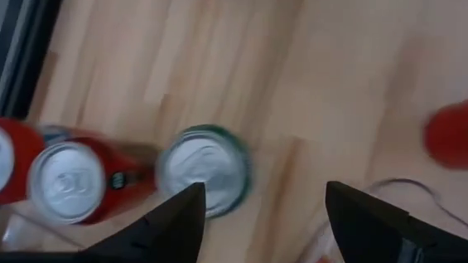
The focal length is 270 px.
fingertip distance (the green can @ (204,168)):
3 inches.
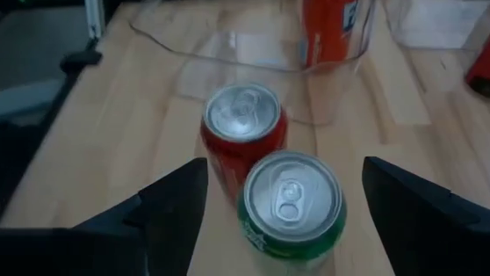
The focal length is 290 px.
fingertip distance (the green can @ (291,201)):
2 inches.
